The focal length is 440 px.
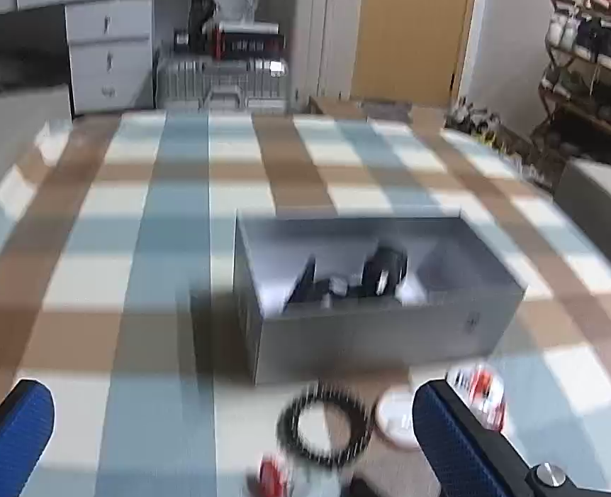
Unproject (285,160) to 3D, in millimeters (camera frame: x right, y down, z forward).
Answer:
(-23, -105, 520)

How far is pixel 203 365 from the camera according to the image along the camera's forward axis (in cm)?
25.9

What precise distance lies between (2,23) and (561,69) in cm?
250.2

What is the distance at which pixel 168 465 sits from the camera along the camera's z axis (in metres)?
0.199

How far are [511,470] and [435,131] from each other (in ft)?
2.313

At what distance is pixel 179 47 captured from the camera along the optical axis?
4.699ft

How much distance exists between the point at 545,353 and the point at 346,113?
140.3 cm

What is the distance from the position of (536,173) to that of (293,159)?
1.516 meters

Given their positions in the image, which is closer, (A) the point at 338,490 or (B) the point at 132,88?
(A) the point at 338,490

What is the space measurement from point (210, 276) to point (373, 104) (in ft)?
7.282

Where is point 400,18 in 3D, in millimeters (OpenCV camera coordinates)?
(565, -1254, 2144)

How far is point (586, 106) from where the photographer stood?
1369mm

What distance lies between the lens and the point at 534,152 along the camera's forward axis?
177.0 centimetres

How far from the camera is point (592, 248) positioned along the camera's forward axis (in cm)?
46.6

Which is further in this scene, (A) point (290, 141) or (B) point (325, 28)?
(B) point (325, 28)

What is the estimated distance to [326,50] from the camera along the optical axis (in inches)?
64.76

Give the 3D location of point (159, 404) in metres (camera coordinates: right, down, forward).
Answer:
(-0.082, 0.090, 0.230)

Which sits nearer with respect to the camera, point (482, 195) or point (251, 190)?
point (251, 190)

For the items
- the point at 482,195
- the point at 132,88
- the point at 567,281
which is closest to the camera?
the point at 567,281

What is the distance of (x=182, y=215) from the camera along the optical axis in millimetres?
395

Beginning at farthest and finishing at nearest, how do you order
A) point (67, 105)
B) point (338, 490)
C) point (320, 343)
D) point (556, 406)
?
point (67, 105) > point (556, 406) > point (320, 343) > point (338, 490)

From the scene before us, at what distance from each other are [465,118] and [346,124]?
163.5 centimetres

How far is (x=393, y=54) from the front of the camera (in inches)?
89.04
